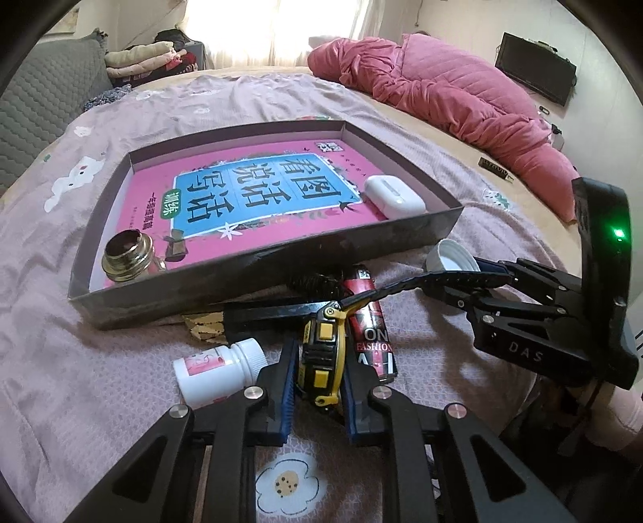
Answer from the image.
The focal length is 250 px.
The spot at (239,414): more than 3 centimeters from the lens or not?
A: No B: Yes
B
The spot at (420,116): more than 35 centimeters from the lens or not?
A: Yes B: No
A
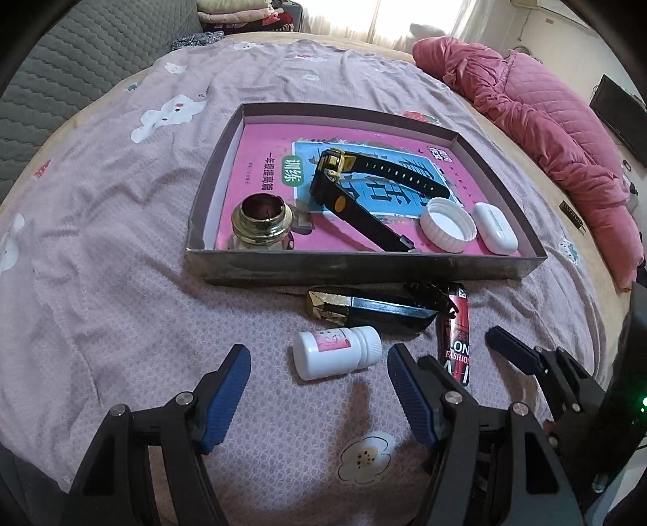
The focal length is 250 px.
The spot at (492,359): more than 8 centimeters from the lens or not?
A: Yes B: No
A
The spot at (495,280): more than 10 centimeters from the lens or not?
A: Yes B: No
A
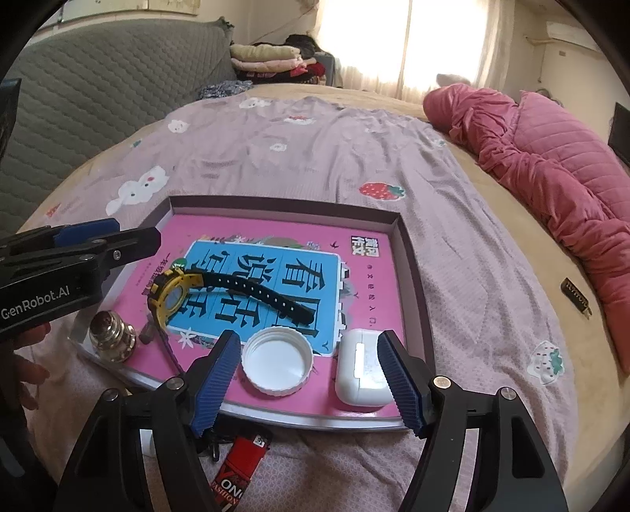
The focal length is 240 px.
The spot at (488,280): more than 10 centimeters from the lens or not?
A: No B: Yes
B
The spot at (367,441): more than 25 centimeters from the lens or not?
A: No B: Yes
A
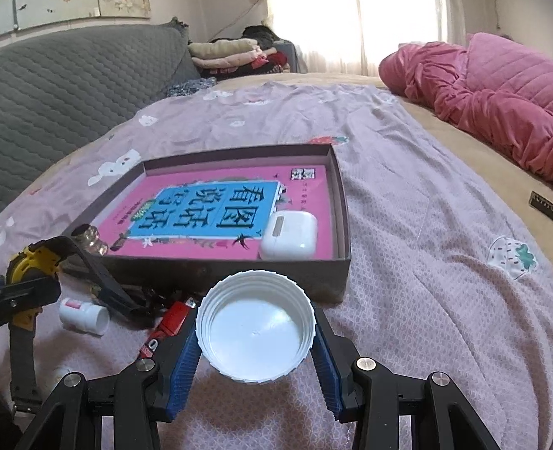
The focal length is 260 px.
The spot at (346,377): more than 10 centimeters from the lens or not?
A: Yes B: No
B
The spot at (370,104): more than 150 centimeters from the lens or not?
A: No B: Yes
A
